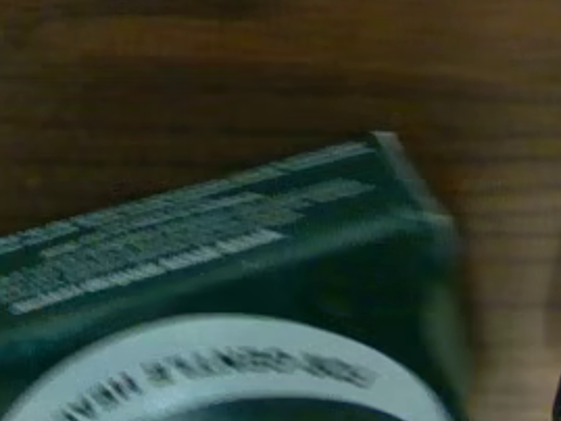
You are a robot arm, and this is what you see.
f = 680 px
measured depth of the point at (297, 157) ... 90 mm
Distance (the point at (299, 151), the point at (503, 224)) ... 32 mm
the point at (503, 224) z-depth ... 99 mm
